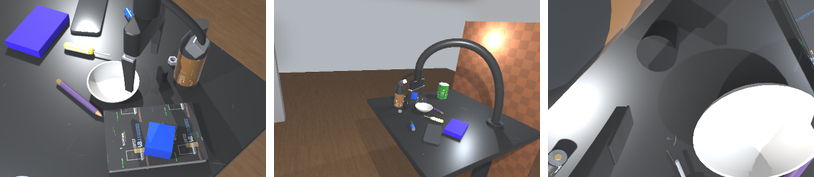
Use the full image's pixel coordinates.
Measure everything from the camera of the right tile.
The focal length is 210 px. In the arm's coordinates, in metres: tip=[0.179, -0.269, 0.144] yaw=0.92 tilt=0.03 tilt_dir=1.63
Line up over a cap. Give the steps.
Cap: pixel (659, 46)
Where the gripper would land: (716, 72)
Gap right in the picture ≈ -0.036 m
Gap up in the picture ≈ 0.036 m
Picture right, in the arm's axes = (cos(yaw), sin(yaw)) = (cos(0.92), sin(0.92)) = (0.606, 0.796)
Picture up, in the arm's axes = (-sin(yaw), cos(yaw)) = (-0.796, 0.606)
Move = gap right × picture right + gap up × picture up = -0.036 × (0.606, 0.796) + 0.036 × (-0.796, 0.606) = (-0.050, -0.007) m
Target = tip + move = (0.179, -0.269) + (-0.050, -0.007) = (0.129, -0.276) m
Distance to move = √((-0.050)² + (-0.007)²) = 0.050 m
Lined up before the move (within 0.02 m)? 0.050 ≥ 0.02, so no
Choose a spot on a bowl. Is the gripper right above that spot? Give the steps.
Bowl: pixel (757, 132)
Where the gripper would land: (716, 72)
Gap right in the picture ≈ 0.040 m
Gap up in the picture ≈ -0.064 m
Picture right, in the arm's axes = (cos(yaw), sin(yaw)) = (cos(0.92), sin(0.92)) = (0.606, 0.796)
Picture up, in the arm's axes = (-sin(yaw), cos(yaw)) = (-0.796, 0.606)
Move = gap right × picture right + gap up × picture up = 0.040 × (0.606, 0.796) + (-0.064) × (-0.796, 0.606) = (0.075, -0.007) m
Target = tip + move = (0.179, -0.269) + (0.075, -0.007) = (0.254, -0.276) m
Distance to move = √(0.075² + (-0.007)²) = 0.075 m
Lined up (within 0.02 m)? 0.075 ≥ 0.02, so no
